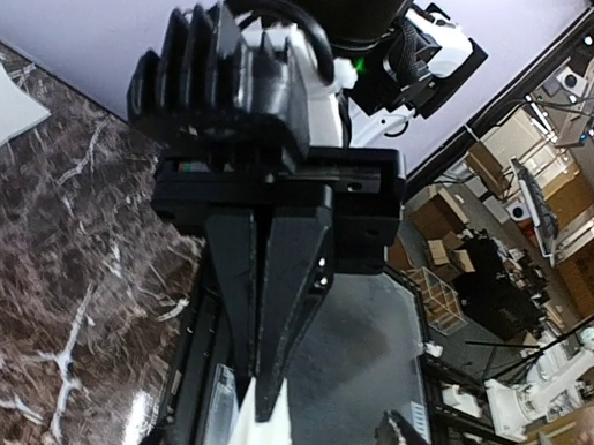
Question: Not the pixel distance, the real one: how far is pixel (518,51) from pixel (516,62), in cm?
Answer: 2.2 cm

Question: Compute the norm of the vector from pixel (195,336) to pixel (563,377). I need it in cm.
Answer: 83.3 cm

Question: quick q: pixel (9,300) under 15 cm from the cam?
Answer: nope

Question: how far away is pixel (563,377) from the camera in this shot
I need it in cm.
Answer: 73.7 cm

